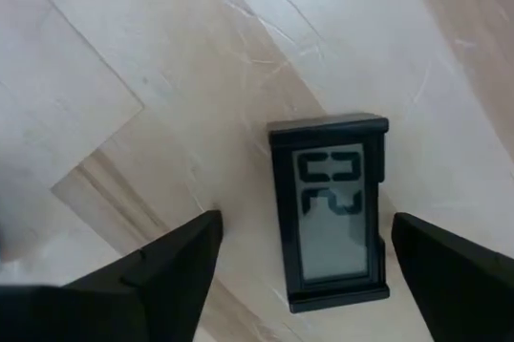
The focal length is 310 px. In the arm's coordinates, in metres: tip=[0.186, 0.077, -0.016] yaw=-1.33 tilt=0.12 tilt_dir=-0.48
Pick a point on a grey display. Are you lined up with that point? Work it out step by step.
Grey display: pixel (331, 213)
Spot straight below the gripper: (309, 224)
Offset right in the picture: about 0.005 m
Offset up in the picture: about 0.009 m
Picture right, in the arm's axes = (cos(yaw), sin(yaw)) = (cos(-1.33), sin(-1.33)) = (0.238, -0.971)
Picture up, in the arm's axes = (-sin(yaw), cos(yaw)) = (0.971, 0.238)
Move = offset right * picture right + offset up * picture up = 0.005 * (0.238, -0.971) + 0.009 * (0.971, 0.238) = (0.010, -0.003) m
New position = tip + move = (0.186, 0.077) + (0.010, -0.003) = (0.196, 0.074) m
Distance to move = sqrt(0.010^2 + (-0.003)^2) = 0.010 m
Lined up (within 0.02 m)? 0.010 < 0.02, so yes
